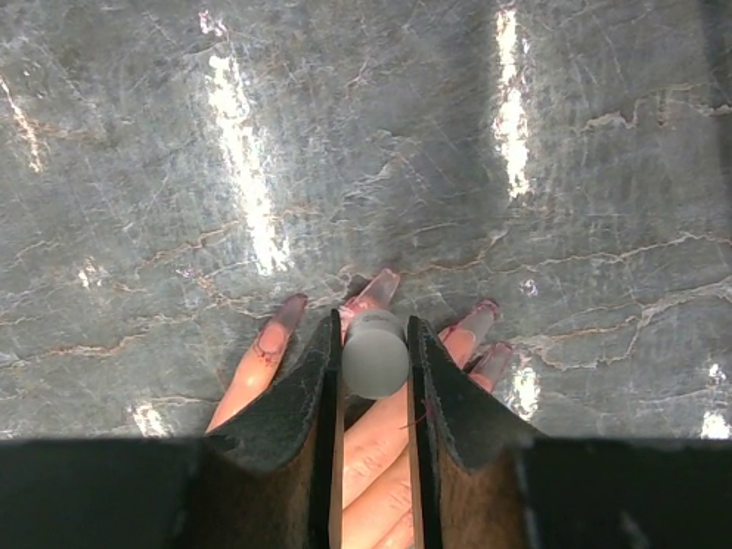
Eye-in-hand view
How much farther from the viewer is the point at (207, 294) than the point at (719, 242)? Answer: Roughly 2.7 cm.
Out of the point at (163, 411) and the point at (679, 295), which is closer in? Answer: The point at (679, 295) sits closer.
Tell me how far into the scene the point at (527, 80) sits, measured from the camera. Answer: Somewhere near 14.6 cm.
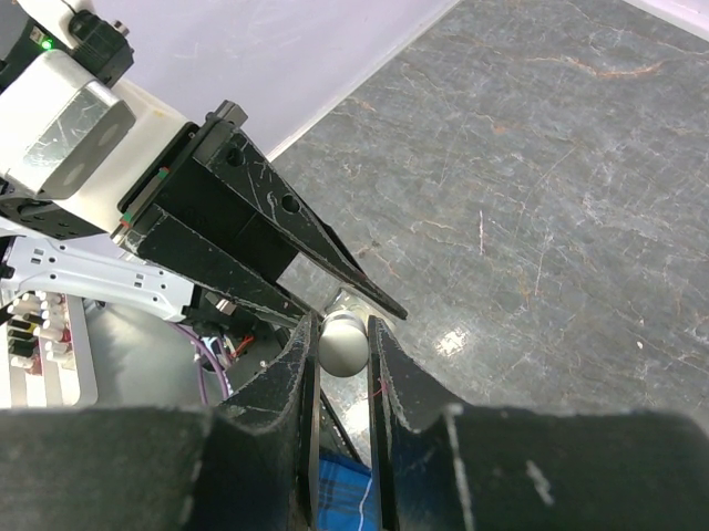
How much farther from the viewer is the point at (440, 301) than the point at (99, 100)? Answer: Roughly 45.8 cm.
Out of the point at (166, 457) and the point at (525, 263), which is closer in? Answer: The point at (166, 457) sits closer.
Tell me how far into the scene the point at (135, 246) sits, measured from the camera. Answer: Somewhere near 17.2 cm.
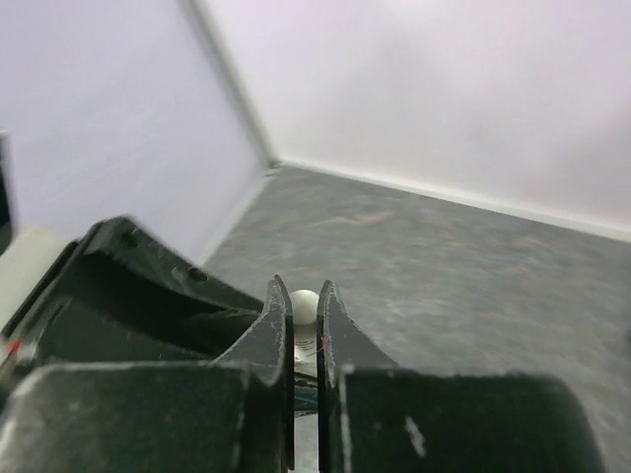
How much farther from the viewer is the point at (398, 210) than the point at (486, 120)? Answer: Roughly 18.0 cm.
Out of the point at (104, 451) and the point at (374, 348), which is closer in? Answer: The point at (104, 451) sits closer.
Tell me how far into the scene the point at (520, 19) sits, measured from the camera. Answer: Somewhere near 51.0 cm.
